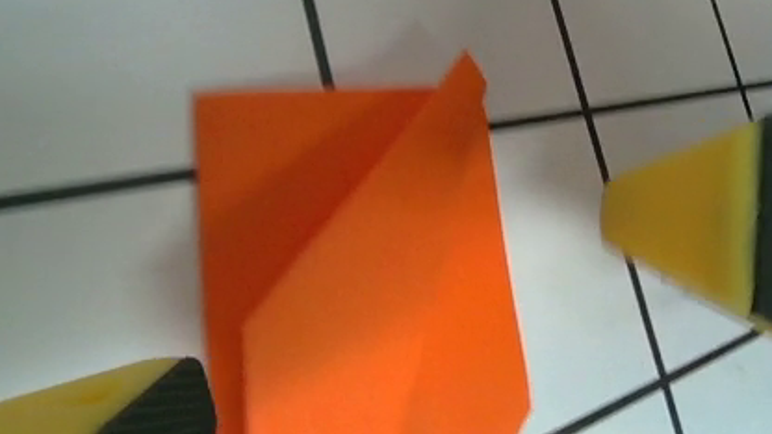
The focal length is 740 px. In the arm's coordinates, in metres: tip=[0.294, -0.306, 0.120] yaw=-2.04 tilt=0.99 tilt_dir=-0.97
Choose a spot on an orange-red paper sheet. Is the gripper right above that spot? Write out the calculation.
Orange-red paper sheet: pixel (368, 371)
Where the gripper would land: (242, 398)
Gap right in the image ≈ 0.034 m
Gap up in the image ≈ 0.007 m
Image right, in the arm's axes = (cos(yaw), sin(yaw)) = (cos(-2.04), sin(-2.04)) = (-0.452, -0.892)
Image up, in the arm's axes = (-sin(yaw), cos(yaw)) = (0.892, -0.452)
Move = gap right × image right + gap up × image up = 0.034 × (-0.452, -0.892) + 0.007 × (0.892, -0.452) = (-0.009, -0.033) m
Target = tip + move = (0.294, -0.306) + (-0.009, -0.033) = (0.285, -0.339) m
Length of the move = √((-0.009)² + (-0.033)²) = 0.034 m
Lined up (within 0.02 m)? 0.034 ≥ 0.02, so no
